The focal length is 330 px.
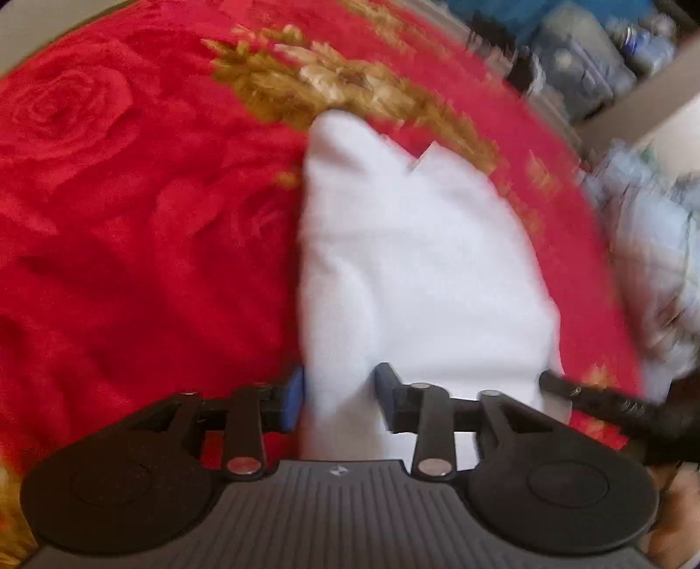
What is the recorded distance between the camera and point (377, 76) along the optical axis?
16.66 inches

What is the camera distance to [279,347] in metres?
0.185

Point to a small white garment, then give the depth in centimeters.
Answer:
(415, 262), 20.2 centimeters

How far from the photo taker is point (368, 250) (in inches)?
7.39

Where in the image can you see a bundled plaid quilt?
(647, 245)

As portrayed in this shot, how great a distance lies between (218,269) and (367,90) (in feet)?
1.137

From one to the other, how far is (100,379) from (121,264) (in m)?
0.065

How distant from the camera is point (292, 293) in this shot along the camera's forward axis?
0.204 meters

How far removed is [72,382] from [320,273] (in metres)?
0.147

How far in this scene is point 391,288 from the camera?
185 millimetres

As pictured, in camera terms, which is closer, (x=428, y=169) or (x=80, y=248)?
(x=80, y=248)

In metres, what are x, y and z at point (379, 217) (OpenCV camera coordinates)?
(0.023, -0.048, 0.202)

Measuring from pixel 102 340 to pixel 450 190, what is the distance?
11.04 inches

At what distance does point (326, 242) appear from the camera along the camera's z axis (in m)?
0.184

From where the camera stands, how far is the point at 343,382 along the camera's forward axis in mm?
150

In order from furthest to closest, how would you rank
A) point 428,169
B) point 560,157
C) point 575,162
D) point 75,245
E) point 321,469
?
point 575,162
point 560,157
point 428,169
point 75,245
point 321,469

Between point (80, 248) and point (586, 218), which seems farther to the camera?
point (586, 218)

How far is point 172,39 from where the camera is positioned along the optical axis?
24.4cm

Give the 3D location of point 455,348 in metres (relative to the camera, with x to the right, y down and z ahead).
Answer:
(0.070, 0.034, 0.192)
